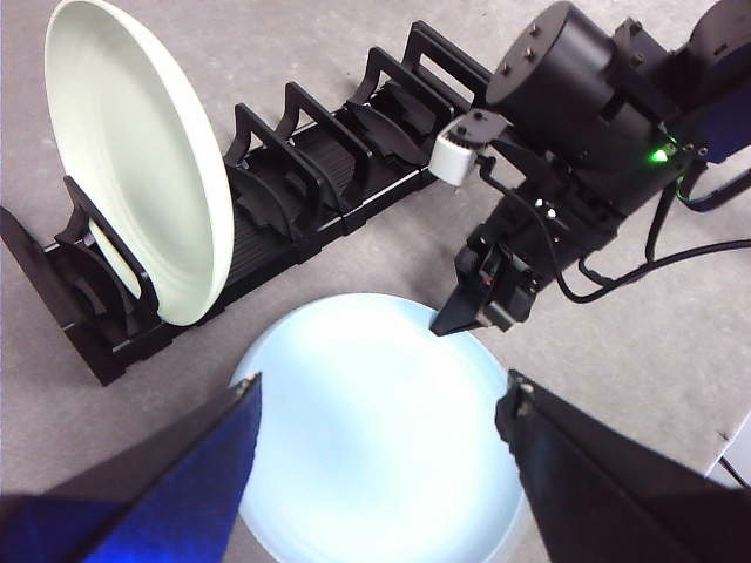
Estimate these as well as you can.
* **L/R of the plate rack @ 318,176 w.r.t. gripper:** left
* **the plate rack @ 318,176 depth along approach from the fingertips:** 0.28 metres
* **the blue plate @ 381,428 offset from the jaw tips along pointing direction:** 0.19 metres
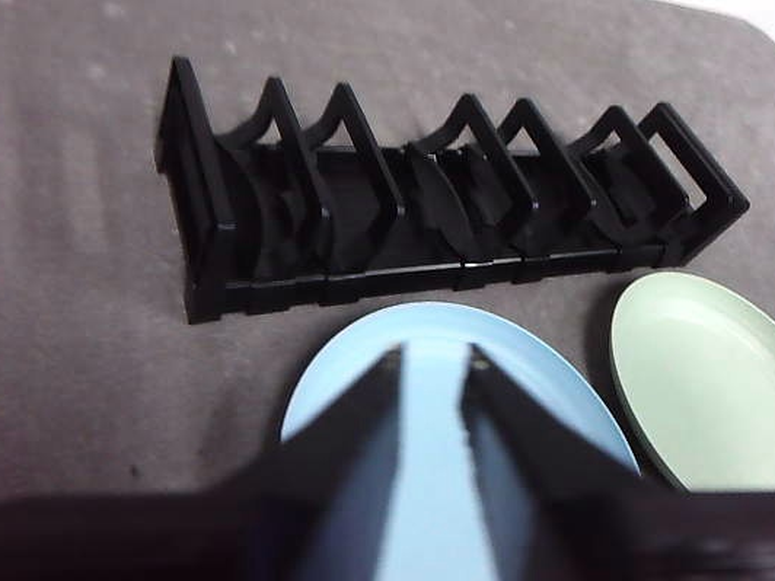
* **L/R of the blue plate @ 453,421 w.r.t. gripper:** right
* **the blue plate @ 453,421 depth along approach from the fingertips:** 0.19 metres
